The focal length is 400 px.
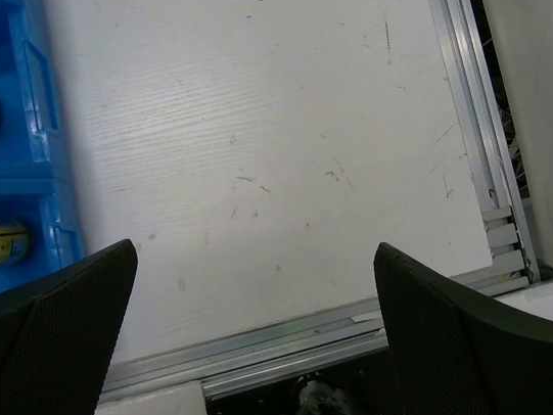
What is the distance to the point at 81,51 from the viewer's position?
372mm

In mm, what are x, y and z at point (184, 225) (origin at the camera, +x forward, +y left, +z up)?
(376, 87, -17)

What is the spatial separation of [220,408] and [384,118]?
323 millimetres

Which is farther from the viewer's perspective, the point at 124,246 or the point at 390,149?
the point at 390,149

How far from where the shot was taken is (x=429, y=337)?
0.323 ft

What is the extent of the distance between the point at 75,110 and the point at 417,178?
1.110 ft

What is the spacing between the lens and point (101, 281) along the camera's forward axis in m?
0.12

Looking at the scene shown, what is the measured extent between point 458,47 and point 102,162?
15.49 inches

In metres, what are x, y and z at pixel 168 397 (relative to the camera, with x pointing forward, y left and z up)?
(0.362, 0.099, -0.173)

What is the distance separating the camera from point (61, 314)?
3.80 inches

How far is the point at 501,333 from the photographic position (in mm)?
71

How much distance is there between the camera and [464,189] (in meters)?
0.41

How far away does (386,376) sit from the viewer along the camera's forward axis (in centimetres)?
38.7

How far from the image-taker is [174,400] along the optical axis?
36.3 cm

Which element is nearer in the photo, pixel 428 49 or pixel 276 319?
pixel 276 319

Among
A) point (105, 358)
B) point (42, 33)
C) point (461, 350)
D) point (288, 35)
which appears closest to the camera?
point (461, 350)

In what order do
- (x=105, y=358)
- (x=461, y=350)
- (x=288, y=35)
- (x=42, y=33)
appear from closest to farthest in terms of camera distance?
(x=461, y=350) → (x=105, y=358) → (x=42, y=33) → (x=288, y=35)

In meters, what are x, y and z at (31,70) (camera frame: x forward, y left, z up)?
(0.317, 0.198, 0.111)

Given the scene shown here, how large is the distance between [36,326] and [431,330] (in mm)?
91

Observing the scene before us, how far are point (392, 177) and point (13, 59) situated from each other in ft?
1.23

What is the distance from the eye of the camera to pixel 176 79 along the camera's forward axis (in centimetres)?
38.2

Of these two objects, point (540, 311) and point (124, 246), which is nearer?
point (124, 246)

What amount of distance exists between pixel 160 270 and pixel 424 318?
308 mm
